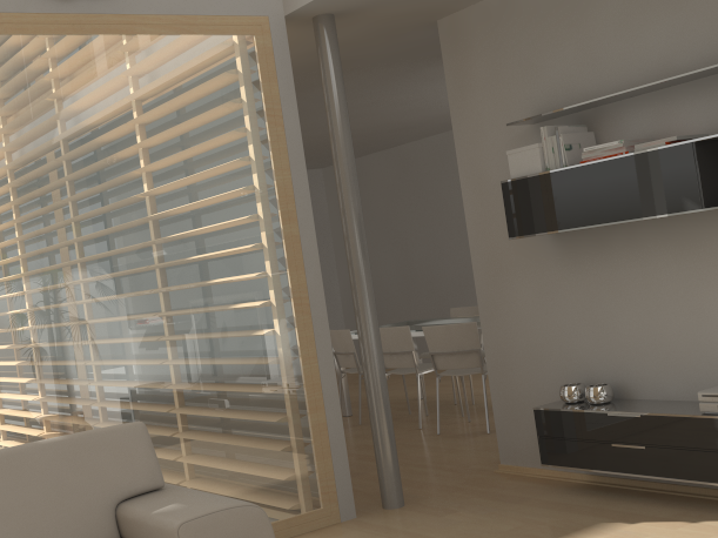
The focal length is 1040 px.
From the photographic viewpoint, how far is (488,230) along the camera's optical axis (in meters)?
6.08

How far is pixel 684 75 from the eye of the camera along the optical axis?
15.3 ft

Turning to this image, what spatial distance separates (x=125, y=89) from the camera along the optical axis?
4981 millimetres

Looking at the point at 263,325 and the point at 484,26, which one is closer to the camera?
the point at 263,325

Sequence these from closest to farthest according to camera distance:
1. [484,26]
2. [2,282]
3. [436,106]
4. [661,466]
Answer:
[2,282]
[661,466]
[484,26]
[436,106]

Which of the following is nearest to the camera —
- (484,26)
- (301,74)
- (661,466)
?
(661,466)

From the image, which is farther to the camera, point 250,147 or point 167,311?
point 250,147

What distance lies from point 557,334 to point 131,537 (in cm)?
282

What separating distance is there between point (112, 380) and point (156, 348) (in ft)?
0.89

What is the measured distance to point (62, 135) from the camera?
478cm

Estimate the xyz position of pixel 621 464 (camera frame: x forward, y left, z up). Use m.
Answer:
(5.09, -1.26, -0.94)

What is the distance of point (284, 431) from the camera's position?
5343 millimetres

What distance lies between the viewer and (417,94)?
8934 mm

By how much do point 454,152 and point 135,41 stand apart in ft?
23.8

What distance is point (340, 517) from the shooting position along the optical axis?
5493mm

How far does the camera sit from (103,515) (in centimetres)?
381

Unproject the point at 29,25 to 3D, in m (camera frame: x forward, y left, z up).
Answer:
(4.73, 1.52, 1.12)

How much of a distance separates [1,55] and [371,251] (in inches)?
354

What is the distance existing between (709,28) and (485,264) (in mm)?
1909

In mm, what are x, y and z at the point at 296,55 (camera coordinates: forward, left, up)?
(6594, 396, 1350)

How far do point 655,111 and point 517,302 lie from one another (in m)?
1.40

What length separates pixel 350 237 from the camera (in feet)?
18.5

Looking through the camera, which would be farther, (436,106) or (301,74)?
(436,106)
